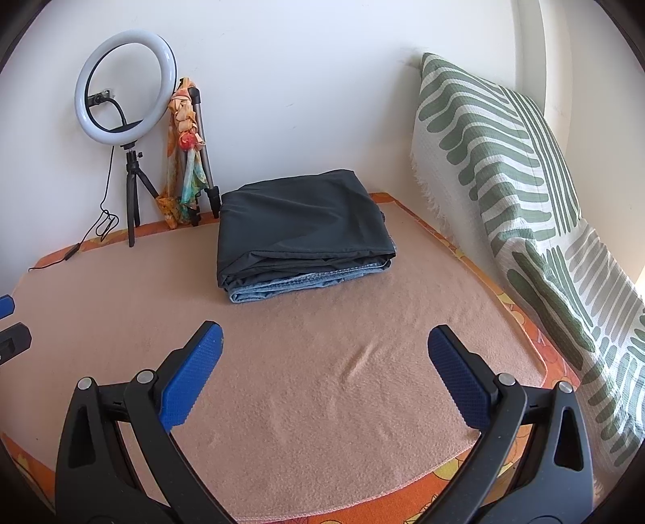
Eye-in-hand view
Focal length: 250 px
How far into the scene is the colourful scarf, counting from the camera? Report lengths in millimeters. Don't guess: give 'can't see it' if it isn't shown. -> 402mm
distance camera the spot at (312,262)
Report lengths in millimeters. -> 308mm
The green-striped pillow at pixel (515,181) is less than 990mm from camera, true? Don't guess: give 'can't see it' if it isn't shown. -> yes
